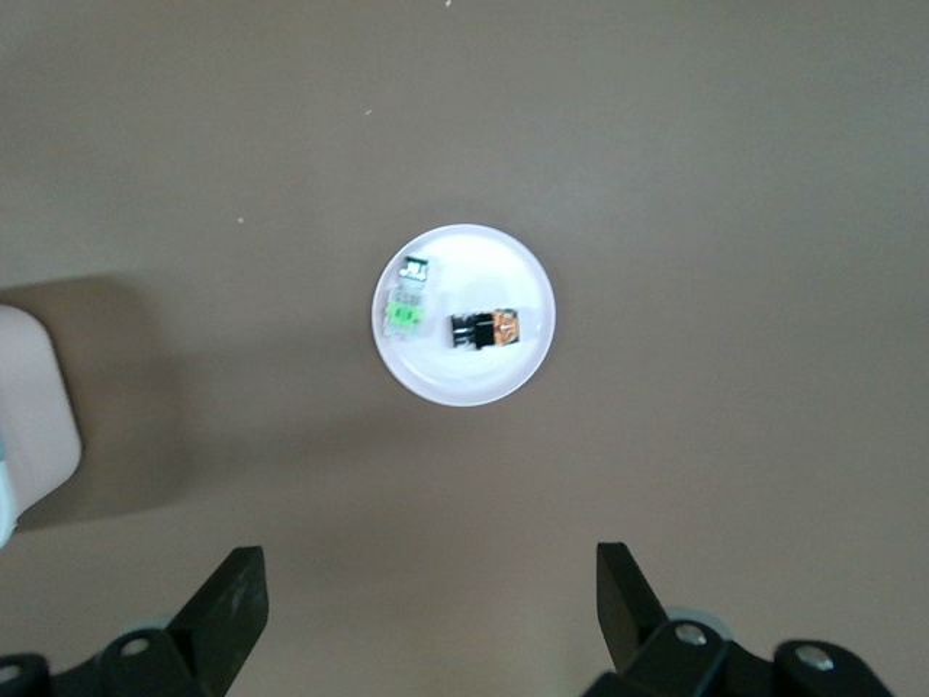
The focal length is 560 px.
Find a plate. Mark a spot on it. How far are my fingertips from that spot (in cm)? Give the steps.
Where the fingertips would meet: pixel (431, 555), depth ≈ 16.4 cm
Plate: pixel (482, 272), depth ≈ 57.7 cm
Forward = object depth − fingertip depth = 57.7 − 16.4 = 41.3 cm
Right of the fingertips ≈ 2.6 cm
Down from the fingertips ≈ -14.0 cm
Straight-line distance = √(forward² + right² + down²) = √(41.3² + 2.6² + (-14.0)²) = 43.7 cm
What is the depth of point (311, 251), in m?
0.57
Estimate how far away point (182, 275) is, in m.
0.57
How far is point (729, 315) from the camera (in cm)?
59.0
